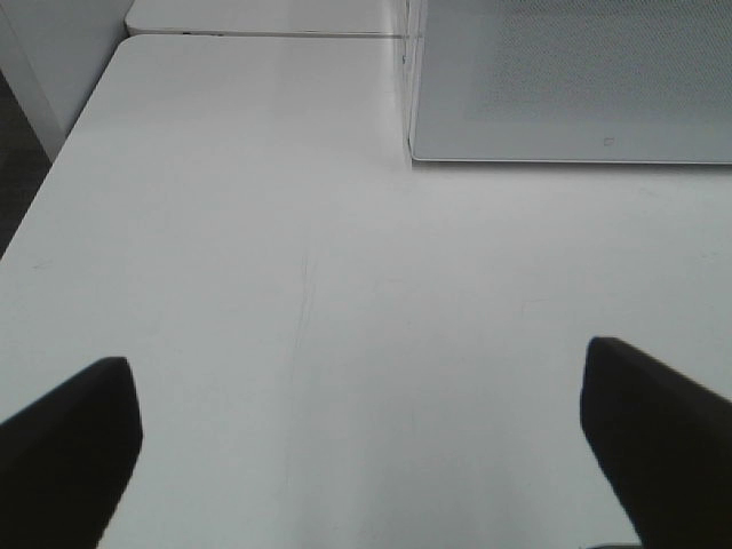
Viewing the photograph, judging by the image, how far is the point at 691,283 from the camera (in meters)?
0.443

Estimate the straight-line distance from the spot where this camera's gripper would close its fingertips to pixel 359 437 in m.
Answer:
0.261

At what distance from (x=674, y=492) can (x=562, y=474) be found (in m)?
0.287

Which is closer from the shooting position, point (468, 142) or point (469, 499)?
point (469, 499)

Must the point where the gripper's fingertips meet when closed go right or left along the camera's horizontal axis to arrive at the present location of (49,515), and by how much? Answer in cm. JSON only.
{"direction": "left", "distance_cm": 4.9}

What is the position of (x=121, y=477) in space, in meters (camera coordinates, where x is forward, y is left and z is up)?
(0.112, 0.048, -0.045)

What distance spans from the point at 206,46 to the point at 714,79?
0.522 m

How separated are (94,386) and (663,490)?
100mm

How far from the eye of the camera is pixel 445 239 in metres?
0.474

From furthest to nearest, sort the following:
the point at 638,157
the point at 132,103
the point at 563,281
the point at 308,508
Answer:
the point at 132,103
the point at 638,157
the point at 563,281
the point at 308,508

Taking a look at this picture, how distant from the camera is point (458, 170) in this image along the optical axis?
1.733ft

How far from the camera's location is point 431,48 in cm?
43.1

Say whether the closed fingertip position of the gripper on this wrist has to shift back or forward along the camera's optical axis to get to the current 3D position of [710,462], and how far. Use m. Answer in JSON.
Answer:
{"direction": "back", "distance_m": 0.039}

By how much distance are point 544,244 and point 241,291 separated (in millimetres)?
250

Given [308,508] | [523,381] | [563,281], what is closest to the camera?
[308,508]

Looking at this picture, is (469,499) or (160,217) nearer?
(469,499)

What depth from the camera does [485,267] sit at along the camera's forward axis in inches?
17.93

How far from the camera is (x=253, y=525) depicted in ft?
1.093

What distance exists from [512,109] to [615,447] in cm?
40.3

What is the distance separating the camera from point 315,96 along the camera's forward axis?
0.605 meters

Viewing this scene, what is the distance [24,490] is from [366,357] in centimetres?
32.8

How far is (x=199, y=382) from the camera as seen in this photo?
15.42 inches

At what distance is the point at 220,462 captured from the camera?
35.7cm

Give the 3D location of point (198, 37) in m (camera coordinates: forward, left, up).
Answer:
(0.682, 0.198, 0.255)

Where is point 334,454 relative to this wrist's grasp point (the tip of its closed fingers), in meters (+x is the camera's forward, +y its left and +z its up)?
(0.238, 0.018, -0.098)

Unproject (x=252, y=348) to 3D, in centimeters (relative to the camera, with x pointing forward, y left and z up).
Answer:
(40.9, 8.1, -7.1)

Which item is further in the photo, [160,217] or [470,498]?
[160,217]
